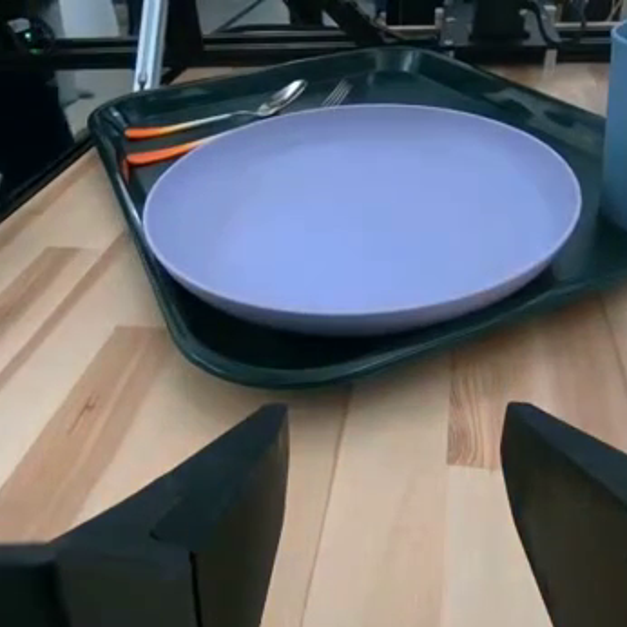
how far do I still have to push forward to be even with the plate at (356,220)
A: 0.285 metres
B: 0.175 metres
A
